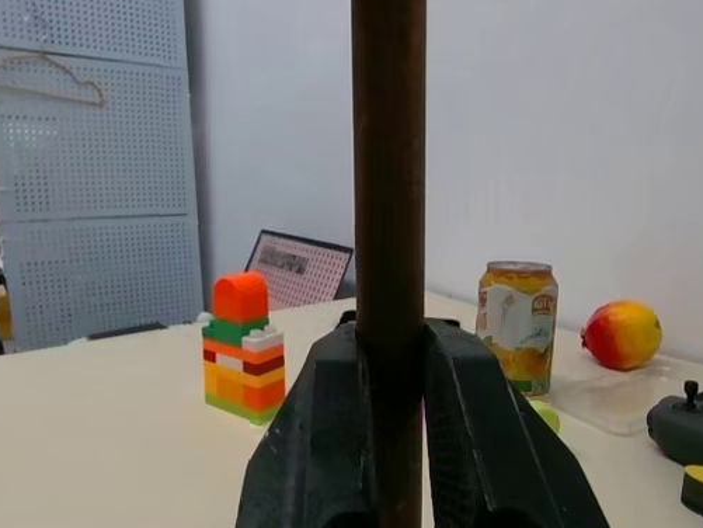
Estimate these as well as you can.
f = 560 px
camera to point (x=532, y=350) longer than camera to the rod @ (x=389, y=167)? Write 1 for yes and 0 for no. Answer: 1
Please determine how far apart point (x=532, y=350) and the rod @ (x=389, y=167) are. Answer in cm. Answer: ~40.2 cm.
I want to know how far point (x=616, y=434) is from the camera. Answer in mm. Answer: ~417 mm.
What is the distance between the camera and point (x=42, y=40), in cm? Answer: ~121.7 cm.
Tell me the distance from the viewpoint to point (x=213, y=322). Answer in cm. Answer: ~43.6 cm.
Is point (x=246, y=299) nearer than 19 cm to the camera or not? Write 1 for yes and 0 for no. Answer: 0
